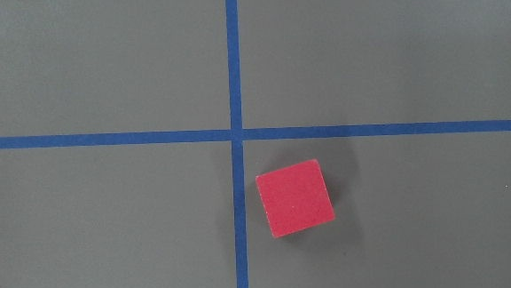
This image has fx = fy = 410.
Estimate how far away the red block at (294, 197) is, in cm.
30.9
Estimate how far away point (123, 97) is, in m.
0.35
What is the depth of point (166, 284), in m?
0.35
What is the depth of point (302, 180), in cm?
31.0
